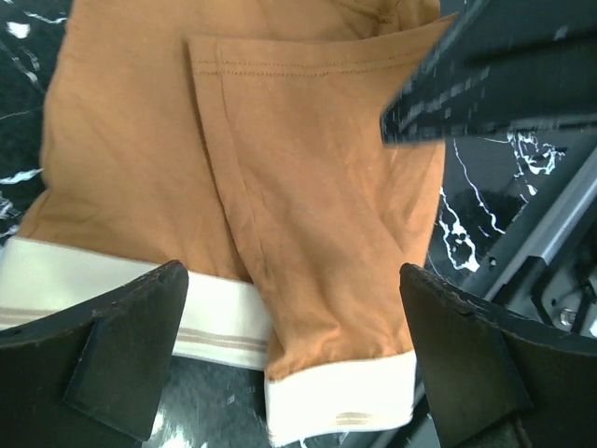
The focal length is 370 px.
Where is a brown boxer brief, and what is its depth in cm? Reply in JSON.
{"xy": [212, 142], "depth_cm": 17.3}
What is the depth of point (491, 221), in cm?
26.2
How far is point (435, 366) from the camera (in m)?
0.11
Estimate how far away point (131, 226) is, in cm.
16.5
